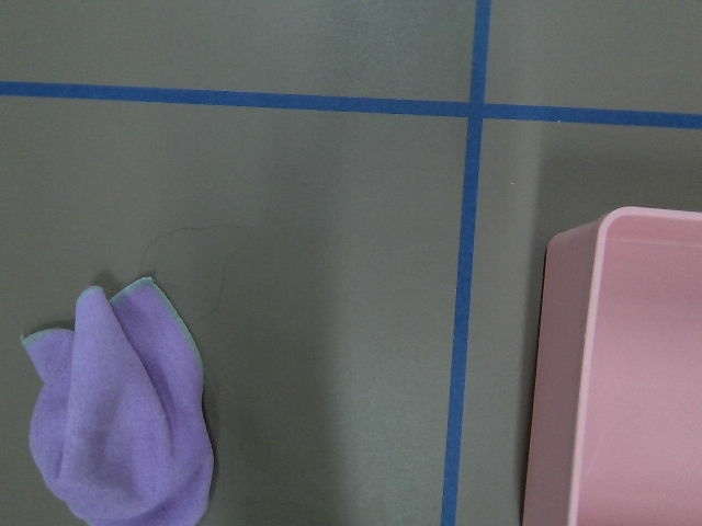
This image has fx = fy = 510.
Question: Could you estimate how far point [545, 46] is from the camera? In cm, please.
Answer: Close to 34.5 cm.

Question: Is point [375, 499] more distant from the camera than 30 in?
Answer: no

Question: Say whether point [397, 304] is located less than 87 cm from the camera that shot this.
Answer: yes

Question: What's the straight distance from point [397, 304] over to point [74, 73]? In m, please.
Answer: It comes to 0.283 m.

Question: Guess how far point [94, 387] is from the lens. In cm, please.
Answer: That's 30.9 cm.

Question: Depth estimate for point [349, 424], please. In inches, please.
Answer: Roughly 14.1 in.

